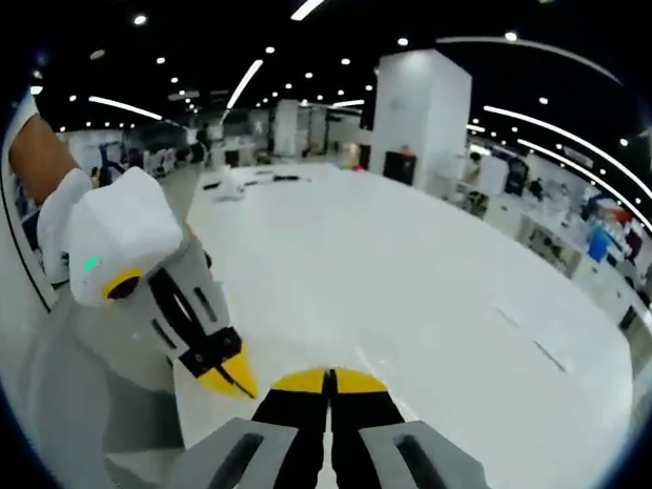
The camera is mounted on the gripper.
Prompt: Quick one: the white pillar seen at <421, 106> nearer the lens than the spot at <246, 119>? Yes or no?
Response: yes

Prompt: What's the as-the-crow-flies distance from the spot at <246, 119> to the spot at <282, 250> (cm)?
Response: around 501.6 centimetres

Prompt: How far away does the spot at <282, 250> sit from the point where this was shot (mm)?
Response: around 492 millimetres

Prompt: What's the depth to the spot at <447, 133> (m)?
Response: around 2.130 metres

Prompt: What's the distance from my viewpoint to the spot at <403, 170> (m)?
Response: around 2.288 metres

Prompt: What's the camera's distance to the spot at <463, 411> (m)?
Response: around 0.182 metres

